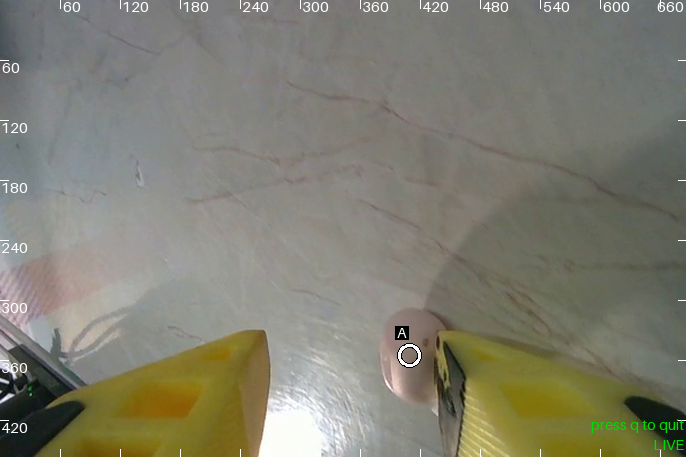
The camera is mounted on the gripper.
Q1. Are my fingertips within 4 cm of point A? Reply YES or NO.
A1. YES

